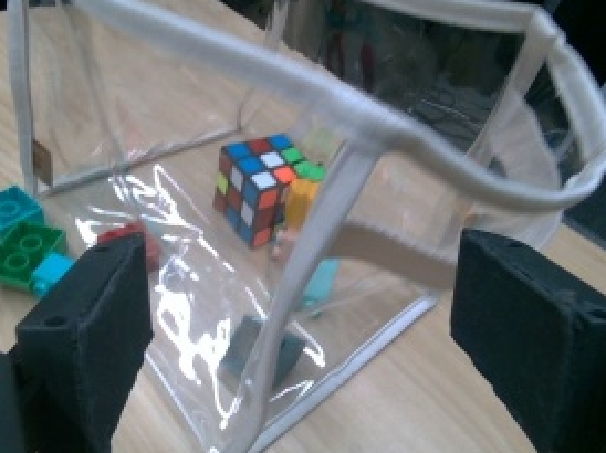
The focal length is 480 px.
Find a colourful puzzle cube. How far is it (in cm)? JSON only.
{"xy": [257, 164], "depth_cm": 34.1}
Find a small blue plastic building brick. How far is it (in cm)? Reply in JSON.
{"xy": [7, 208], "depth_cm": 32.3}
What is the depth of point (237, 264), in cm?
34.9
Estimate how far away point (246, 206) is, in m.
0.342
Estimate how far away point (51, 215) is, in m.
0.349
